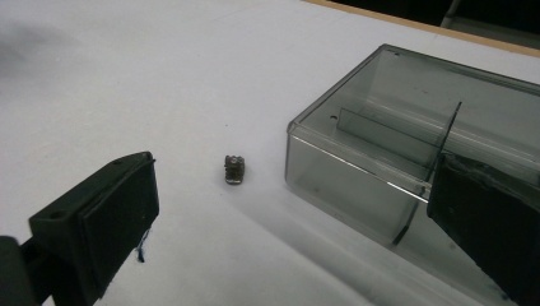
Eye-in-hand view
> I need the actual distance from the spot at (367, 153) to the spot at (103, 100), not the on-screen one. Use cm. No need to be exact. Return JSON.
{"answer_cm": 20}
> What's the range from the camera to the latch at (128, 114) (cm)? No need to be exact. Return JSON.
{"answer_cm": null}
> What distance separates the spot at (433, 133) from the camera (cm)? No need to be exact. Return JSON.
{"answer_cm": 20}
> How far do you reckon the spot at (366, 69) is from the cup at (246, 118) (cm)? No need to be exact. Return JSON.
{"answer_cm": null}
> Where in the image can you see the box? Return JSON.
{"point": [409, 142]}
